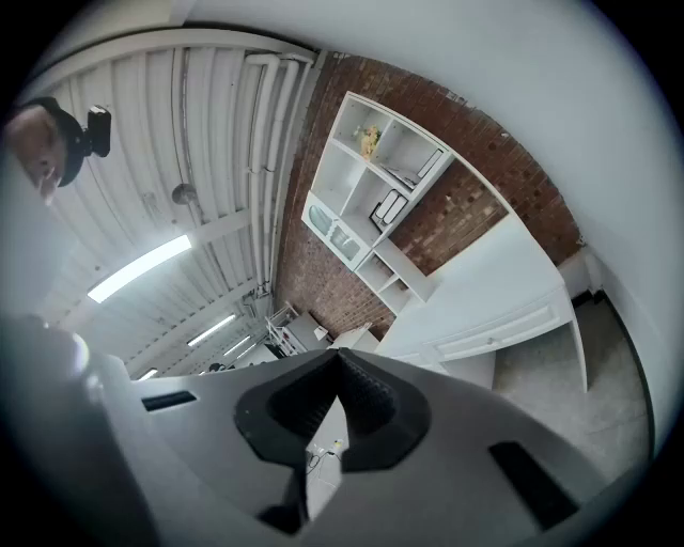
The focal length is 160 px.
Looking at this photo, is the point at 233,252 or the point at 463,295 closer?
the point at 463,295

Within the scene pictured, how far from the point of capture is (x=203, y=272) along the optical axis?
2.174 meters

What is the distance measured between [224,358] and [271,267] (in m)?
4.172

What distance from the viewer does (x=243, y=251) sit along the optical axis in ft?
8.424

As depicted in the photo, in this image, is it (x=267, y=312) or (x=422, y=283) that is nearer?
(x=422, y=283)

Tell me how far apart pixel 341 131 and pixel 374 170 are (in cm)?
35.6

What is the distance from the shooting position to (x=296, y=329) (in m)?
2.750

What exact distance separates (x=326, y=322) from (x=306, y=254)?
4.376 ft

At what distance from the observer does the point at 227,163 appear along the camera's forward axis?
1.274 m

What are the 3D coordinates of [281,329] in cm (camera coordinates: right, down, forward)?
(-116.0, 108.4, 287.3)

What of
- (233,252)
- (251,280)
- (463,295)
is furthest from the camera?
(251,280)

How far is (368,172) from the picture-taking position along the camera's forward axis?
85.3cm

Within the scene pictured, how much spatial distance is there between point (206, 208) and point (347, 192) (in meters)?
1.655

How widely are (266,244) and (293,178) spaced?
1041 millimetres

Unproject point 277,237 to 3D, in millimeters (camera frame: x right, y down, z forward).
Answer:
(-1003, -536, 2356)

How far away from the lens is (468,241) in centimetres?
88.7

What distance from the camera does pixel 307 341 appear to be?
8.833 feet

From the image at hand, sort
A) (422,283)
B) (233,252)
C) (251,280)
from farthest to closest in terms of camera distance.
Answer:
(251,280), (233,252), (422,283)

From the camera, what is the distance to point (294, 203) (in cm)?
181.7

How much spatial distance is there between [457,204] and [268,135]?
1.614 metres

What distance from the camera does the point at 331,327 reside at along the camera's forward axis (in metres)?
2.812

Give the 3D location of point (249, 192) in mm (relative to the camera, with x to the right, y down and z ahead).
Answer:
(-1187, -1019, 1777)

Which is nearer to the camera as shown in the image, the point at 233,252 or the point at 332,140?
the point at 332,140
